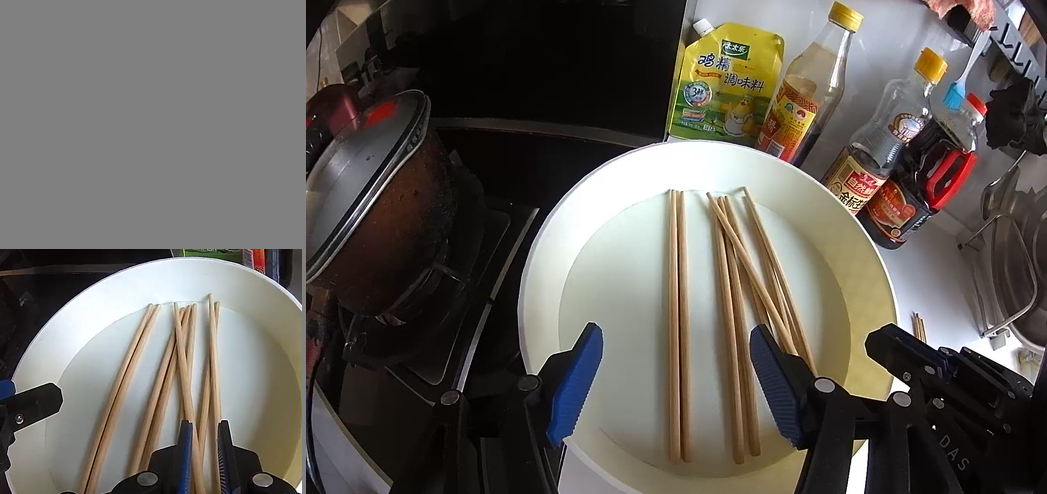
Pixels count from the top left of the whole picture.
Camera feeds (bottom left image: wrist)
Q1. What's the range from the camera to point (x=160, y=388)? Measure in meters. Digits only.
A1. 0.241

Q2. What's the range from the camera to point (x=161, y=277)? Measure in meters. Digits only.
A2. 0.278

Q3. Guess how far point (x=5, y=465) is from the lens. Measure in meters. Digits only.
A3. 0.093

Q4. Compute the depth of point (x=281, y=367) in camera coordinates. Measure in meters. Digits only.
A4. 0.211

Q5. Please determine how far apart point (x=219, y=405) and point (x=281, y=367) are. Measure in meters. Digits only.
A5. 0.067

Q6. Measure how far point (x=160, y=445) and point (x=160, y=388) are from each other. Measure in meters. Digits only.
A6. 0.054

